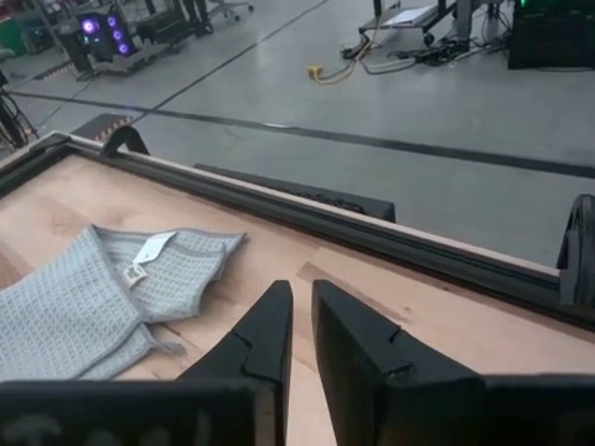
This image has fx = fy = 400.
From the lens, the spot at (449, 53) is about 275 cm away.
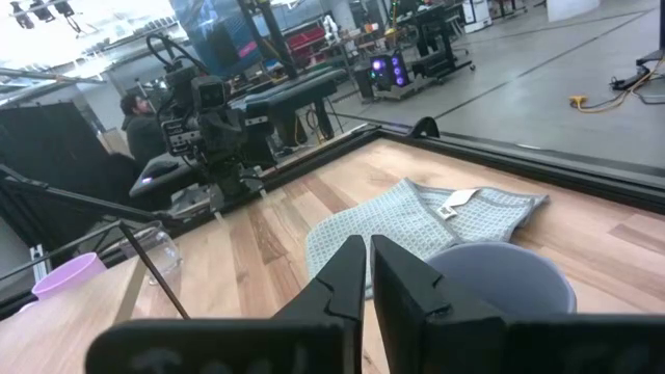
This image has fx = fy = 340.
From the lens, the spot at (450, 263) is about 21 cm away.
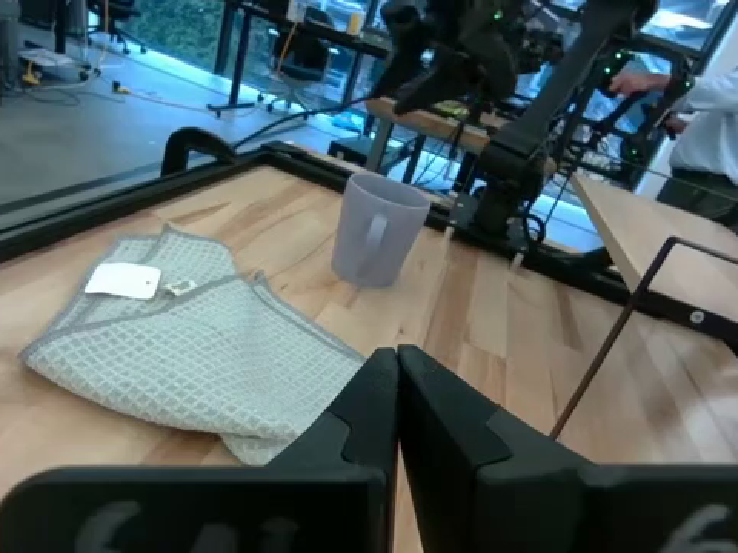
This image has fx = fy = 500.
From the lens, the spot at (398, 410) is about 8 cm away.
